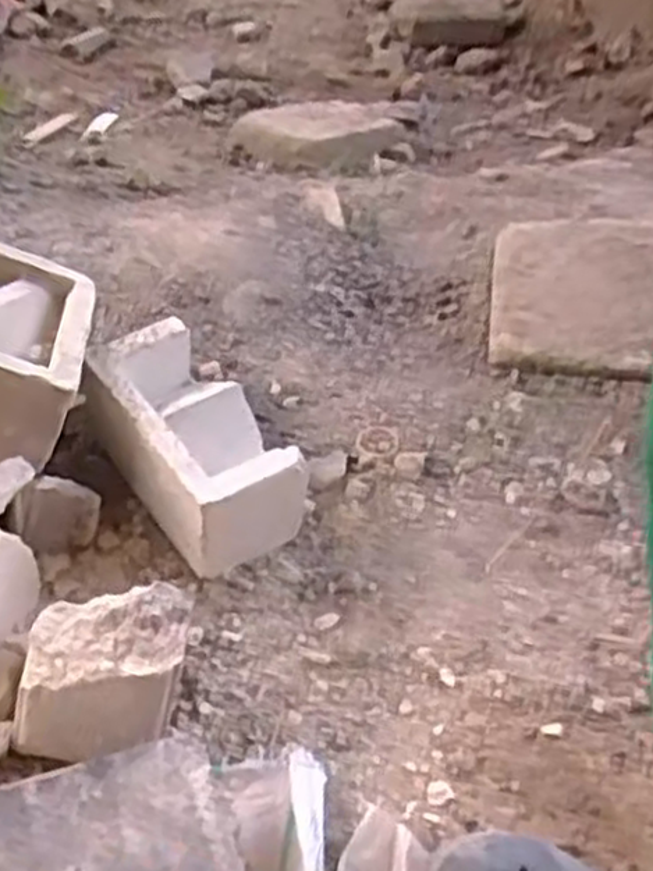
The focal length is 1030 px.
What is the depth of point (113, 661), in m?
0.684
